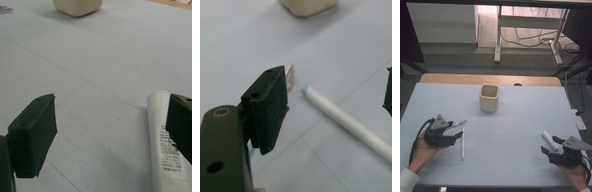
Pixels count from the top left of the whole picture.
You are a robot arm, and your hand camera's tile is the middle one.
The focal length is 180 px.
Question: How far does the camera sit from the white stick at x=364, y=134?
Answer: Approx. 14.9 centimeters.

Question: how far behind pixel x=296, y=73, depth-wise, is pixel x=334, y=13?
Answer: Approx. 5.0 centimeters.

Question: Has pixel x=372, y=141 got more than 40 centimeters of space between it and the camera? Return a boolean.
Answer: False

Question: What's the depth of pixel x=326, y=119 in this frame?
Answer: Approx. 17.1 centimeters.

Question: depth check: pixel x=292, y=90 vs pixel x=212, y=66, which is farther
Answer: Pixel x=212, y=66.

